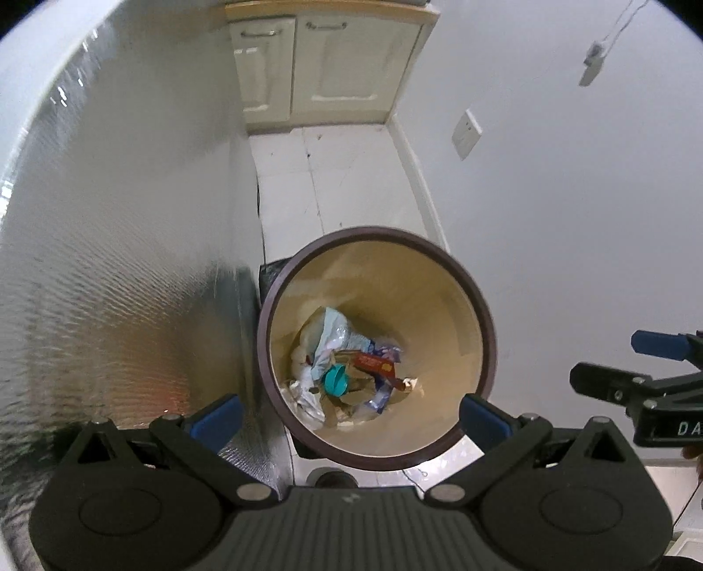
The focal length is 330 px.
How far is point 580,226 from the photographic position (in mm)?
424

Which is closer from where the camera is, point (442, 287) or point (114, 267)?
point (114, 267)

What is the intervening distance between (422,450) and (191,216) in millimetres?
309

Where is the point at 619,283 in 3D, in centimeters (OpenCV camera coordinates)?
(40.4, -5.6, 36.7)

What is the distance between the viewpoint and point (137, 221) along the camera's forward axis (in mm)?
153

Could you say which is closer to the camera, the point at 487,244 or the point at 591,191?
the point at 591,191

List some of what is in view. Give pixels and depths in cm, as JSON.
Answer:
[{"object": "bin", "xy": [306, 263], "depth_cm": 32.6}]

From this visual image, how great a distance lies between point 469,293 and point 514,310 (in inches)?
14.60

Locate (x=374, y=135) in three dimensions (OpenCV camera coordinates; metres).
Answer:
(0.080, -0.639, 1.003)

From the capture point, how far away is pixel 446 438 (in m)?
0.30

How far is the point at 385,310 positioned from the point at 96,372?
43.3cm

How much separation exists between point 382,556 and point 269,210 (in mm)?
933

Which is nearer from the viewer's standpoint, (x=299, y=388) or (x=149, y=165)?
(x=149, y=165)

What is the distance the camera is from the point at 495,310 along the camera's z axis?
2.324 feet

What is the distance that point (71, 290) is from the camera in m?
0.09

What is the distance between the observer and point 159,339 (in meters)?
0.17

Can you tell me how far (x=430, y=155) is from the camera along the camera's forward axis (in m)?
0.82

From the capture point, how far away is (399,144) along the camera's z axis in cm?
97.4
